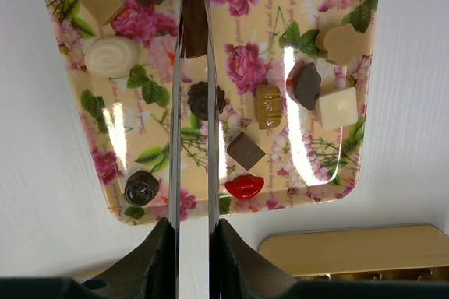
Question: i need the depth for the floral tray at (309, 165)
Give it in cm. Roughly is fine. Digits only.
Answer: 26

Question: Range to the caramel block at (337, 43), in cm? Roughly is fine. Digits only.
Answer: 20

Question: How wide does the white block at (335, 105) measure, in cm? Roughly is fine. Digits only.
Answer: 3

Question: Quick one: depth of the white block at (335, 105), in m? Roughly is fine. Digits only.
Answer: 0.22

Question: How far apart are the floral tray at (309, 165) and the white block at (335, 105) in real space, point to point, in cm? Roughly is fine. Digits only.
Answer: 6

